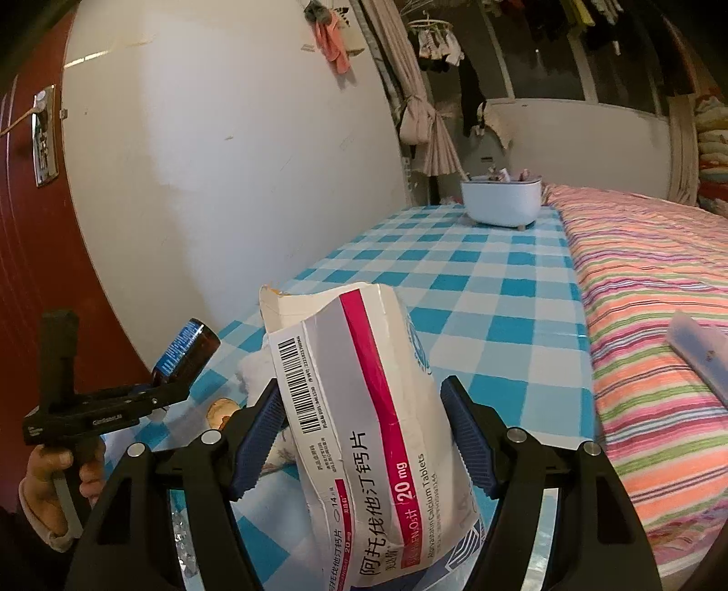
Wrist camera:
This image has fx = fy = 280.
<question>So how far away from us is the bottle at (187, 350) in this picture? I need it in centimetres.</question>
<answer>21.8 centimeters</answer>
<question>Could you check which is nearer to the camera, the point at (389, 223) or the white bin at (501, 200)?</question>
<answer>the white bin at (501, 200)</answer>
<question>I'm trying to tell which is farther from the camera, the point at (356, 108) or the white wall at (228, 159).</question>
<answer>the point at (356, 108)</answer>
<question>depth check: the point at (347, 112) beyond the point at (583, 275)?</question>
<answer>yes</answer>
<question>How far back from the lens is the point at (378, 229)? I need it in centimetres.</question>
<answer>82.5 centimeters</answer>
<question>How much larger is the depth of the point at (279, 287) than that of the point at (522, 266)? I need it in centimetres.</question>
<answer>41.0 centimeters</answer>
